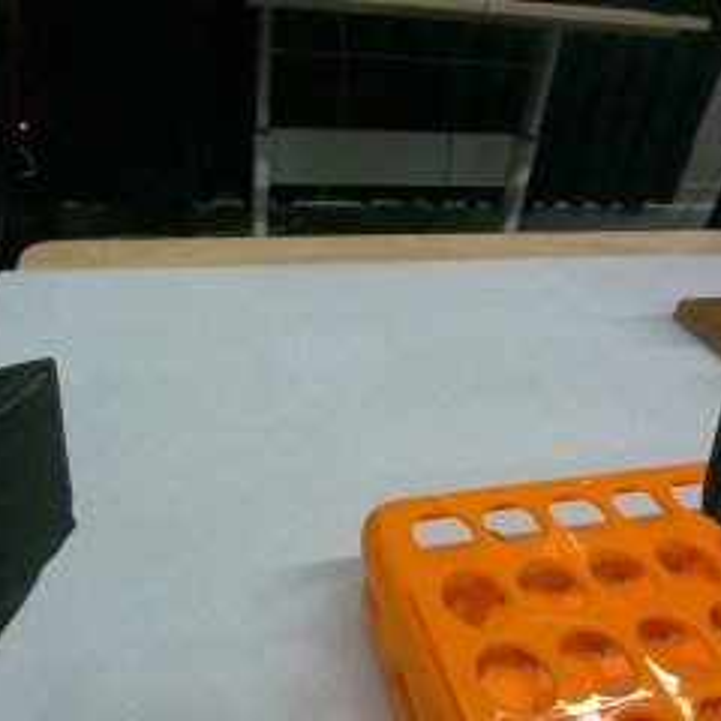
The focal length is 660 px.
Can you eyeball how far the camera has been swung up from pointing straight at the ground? 58 deg
